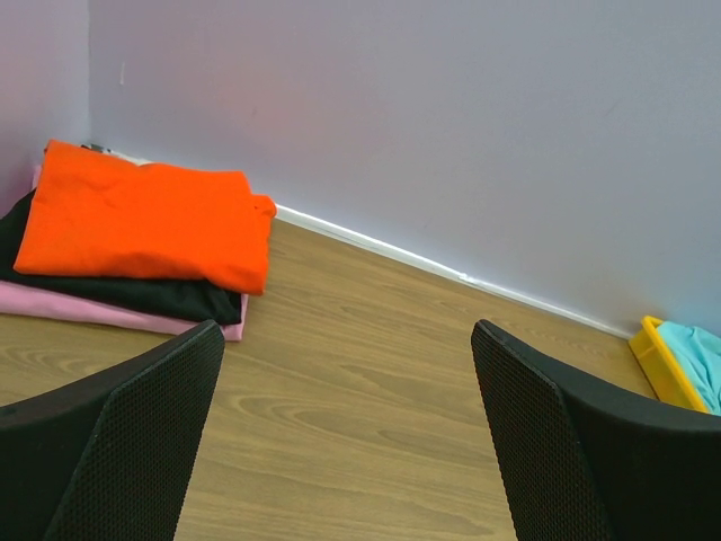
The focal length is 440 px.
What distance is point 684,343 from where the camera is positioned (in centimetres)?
77.2

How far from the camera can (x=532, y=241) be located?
0.723m

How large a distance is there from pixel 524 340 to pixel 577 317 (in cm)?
18.0

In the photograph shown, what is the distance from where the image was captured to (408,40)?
1.757 feet

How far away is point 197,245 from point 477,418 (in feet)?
1.268

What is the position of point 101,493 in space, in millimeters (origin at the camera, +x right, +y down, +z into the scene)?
(-49, 41, 83)

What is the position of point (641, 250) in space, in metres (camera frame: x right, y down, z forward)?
(0.461, -0.042, 0.724)

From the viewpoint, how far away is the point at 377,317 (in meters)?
0.605

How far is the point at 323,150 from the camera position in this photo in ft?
2.087

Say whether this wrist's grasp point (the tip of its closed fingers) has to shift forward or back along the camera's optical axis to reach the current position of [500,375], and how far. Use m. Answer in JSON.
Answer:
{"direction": "back", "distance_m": 0.027}

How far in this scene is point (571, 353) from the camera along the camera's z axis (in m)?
0.725

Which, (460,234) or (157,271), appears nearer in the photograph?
(157,271)

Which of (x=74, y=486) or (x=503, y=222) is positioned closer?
(x=74, y=486)

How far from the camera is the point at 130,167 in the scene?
50.2 cm

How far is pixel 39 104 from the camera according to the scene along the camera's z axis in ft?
1.602

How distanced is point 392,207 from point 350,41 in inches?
9.70

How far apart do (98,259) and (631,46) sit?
0.642m

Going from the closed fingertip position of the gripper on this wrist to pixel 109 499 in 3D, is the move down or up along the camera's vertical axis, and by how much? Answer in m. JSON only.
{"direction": "down", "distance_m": 0.025}

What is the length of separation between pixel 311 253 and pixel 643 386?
0.604 m

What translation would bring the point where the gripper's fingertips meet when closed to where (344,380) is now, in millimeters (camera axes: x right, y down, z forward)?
(-16, 102, 360)

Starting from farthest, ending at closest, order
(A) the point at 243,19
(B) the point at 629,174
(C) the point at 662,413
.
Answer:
(B) the point at 629,174, (A) the point at 243,19, (C) the point at 662,413

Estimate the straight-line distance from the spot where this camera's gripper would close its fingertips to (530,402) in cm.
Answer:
6.7

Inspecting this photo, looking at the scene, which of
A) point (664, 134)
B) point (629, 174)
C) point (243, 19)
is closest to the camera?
point (243, 19)

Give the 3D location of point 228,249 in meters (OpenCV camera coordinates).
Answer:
(-0.143, -0.028, 0.465)

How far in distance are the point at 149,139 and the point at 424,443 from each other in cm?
56.0

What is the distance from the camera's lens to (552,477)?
0.088 meters
